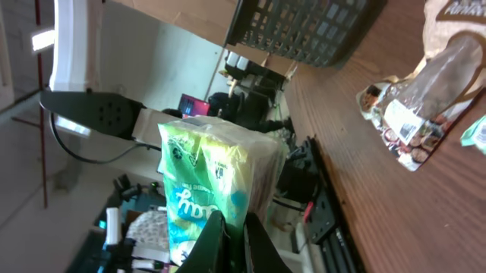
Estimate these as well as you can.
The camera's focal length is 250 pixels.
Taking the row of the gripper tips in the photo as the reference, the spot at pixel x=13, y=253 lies below it.
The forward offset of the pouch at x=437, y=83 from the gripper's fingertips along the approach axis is 20 centimetres.
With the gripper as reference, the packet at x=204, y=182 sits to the left.
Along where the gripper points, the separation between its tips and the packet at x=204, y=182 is 1 centimetre.
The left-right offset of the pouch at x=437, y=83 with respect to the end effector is 21 centimetres to the right.
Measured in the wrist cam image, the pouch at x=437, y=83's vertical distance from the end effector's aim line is 1 centimetre up.
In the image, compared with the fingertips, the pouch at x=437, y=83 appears higher.
